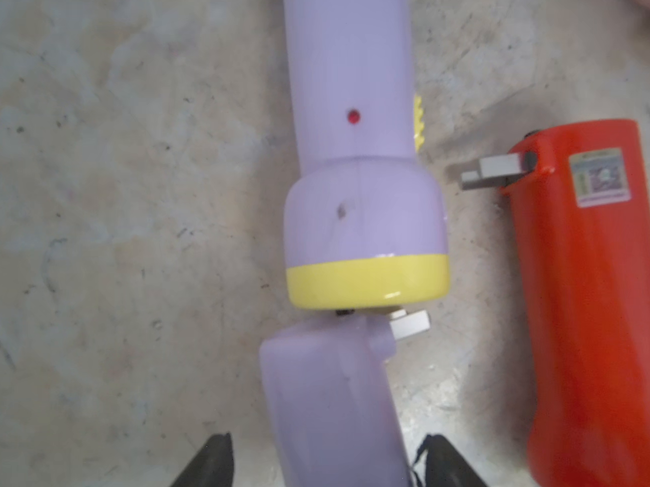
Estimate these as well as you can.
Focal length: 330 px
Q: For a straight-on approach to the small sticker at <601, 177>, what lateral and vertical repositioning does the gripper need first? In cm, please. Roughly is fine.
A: 8 centimeters to the right, then 6 centimeters up
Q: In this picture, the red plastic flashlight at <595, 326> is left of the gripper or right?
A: right
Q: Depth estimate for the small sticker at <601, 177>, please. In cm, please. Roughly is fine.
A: 10 centimeters
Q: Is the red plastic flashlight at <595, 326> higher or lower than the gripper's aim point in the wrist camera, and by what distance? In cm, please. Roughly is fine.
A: 3 centimeters up
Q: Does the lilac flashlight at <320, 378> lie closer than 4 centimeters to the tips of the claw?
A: yes
